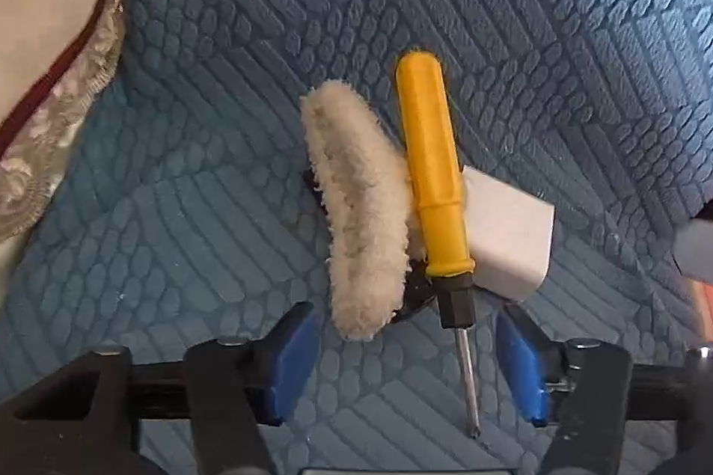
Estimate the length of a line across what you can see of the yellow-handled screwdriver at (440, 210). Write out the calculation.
Physical span ≈ 15.8 cm
Opposite edges: (414, 51), (478, 434)
Span in the image = √((478 − 414)² + (434 − 51)²) = 388 px
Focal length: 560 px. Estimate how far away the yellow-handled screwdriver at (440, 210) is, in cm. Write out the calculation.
Depth = focal length × physical span ÷ span in the image = 560 × 15.8 ÷ 388 = 22.8 cm
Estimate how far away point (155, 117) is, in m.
0.239
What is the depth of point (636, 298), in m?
0.285
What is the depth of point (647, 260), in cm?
30.5
